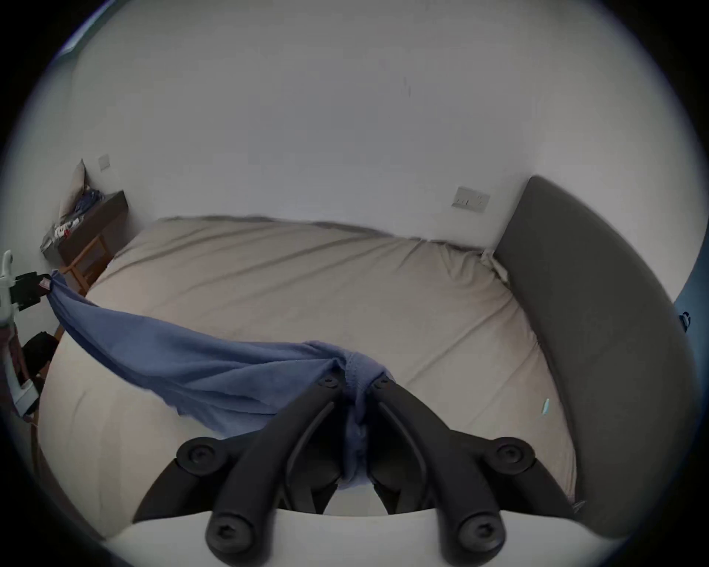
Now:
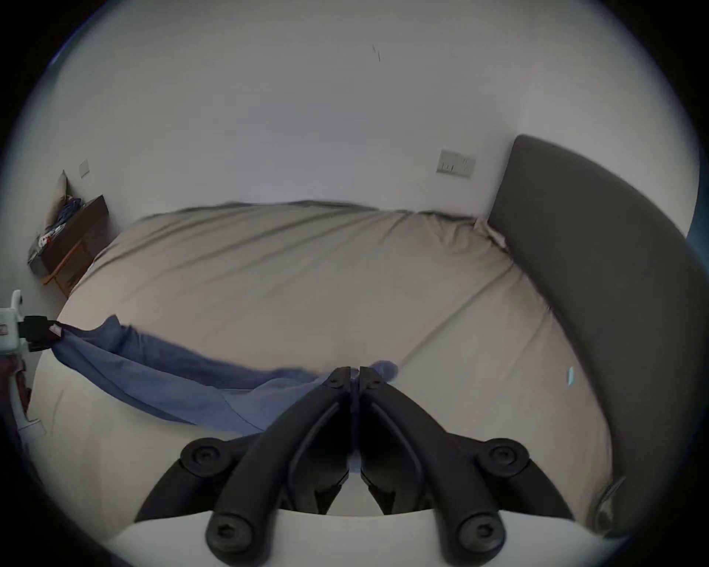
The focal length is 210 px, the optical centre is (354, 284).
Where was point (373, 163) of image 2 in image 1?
[394, 193]
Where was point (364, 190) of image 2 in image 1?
[383, 217]
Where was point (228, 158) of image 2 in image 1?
[256, 174]
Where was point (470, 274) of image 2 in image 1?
[471, 308]
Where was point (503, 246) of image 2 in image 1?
[505, 280]
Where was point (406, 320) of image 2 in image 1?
[412, 349]
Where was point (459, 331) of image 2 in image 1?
[455, 361]
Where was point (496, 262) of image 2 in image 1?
[497, 296]
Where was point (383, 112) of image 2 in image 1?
[408, 145]
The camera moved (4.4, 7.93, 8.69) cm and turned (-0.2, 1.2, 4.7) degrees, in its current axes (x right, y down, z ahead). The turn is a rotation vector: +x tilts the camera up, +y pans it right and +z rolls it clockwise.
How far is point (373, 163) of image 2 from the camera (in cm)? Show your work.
In image 1: (394, 193)
Lens distortion: too large to triangulate
Depth by eye ≈ 73.8 cm
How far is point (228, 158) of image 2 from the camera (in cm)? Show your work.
In image 1: (256, 174)
Lens distortion: too large to triangulate
Depth by eye ≈ 65.8 cm
